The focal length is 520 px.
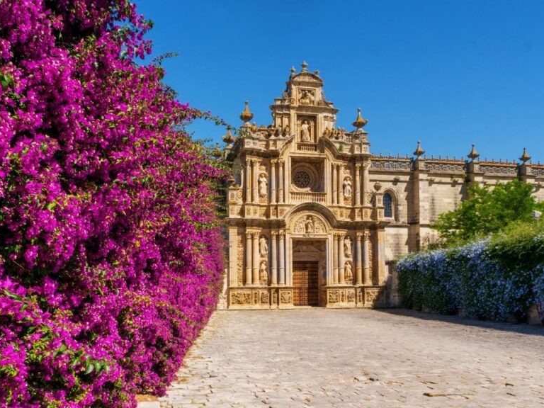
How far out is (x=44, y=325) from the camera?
11.6 ft

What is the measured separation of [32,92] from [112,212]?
3.71 feet

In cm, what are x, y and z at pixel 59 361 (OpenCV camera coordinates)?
(-144, 107, 353)

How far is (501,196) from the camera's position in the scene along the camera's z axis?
32.2m

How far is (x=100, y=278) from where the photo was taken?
14.0ft

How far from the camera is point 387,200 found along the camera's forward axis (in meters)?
36.4

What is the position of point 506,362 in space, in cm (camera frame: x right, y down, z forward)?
(467, 315, 1020)

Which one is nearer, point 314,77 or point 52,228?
point 52,228

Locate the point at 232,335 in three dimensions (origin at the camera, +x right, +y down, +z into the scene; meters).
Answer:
(-1.21, 4.04, 15.89)

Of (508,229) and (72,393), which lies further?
(508,229)

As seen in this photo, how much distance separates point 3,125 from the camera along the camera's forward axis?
3.13 m

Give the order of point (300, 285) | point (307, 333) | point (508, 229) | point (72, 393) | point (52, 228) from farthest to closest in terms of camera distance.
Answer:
point (300, 285) → point (508, 229) → point (307, 333) → point (72, 393) → point (52, 228)

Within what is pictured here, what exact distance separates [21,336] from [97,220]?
107 cm

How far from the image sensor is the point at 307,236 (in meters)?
29.6

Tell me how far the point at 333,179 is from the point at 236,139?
23.7 ft

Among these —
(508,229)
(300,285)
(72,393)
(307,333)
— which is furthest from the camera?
(300,285)

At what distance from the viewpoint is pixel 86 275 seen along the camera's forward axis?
13.6ft

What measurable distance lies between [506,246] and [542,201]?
65.4ft

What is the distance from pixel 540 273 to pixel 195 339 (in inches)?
469

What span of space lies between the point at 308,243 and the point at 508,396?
76.2ft

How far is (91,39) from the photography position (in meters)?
4.30

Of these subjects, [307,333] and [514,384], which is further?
[307,333]

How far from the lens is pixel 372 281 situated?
30444mm
